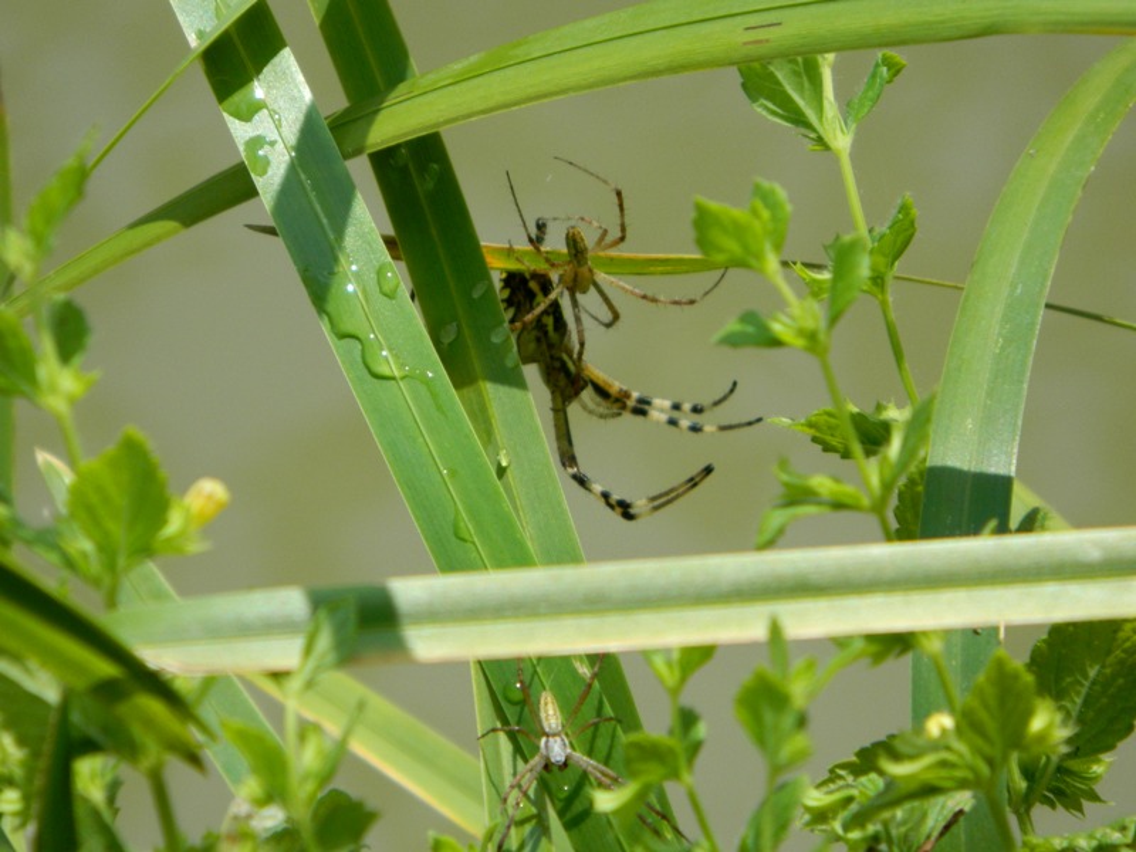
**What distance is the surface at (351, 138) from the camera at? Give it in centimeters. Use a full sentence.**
From the lens, the surface at (351, 138) is about 15.5 centimeters away.

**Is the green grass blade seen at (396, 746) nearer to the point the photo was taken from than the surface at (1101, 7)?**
No.

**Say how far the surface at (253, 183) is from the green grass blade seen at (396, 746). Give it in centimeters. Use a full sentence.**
The real-world distance between the surface at (253, 183) and the green grass blade seen at (396, 746) is approximately 4.9 centimeters.

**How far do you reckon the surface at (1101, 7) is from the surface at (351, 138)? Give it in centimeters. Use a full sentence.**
The distance separating the surface at (1101, 7) and the surface at (351, 138) is roughly 6.1 centimeters.

